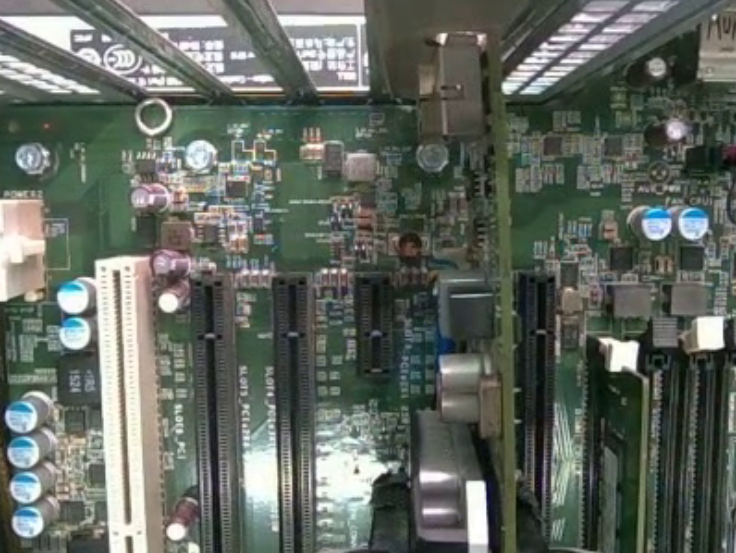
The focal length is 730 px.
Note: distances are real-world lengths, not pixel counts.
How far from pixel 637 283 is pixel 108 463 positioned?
0.463ft

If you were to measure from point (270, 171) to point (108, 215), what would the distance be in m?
0.04

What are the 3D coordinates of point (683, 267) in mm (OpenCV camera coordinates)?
(83, -2, 186)

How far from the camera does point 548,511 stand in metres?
0.19

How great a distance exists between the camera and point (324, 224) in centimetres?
18.7

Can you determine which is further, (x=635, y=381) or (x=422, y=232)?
(x=422, y=232)

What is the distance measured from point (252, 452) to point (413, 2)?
13.1cm

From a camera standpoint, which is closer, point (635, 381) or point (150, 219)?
point (635, 381)

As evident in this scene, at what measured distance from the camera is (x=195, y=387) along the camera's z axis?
189 mm

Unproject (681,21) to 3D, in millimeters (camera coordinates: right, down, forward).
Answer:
(45, -37, 101)

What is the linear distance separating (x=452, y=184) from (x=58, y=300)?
102mm

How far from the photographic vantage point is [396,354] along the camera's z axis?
190mm

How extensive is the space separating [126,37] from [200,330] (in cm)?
8.4

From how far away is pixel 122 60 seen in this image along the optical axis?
0.14 meters

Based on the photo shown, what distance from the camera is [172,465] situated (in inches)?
7.56

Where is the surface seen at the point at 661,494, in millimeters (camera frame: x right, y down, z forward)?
(79, 59, 190)

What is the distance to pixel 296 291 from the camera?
0.611 ft

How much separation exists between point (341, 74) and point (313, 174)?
36mm

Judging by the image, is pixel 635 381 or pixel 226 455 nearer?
pixel 635 381

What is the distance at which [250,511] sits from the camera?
193 millimetres

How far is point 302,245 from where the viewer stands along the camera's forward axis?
0.616 ft
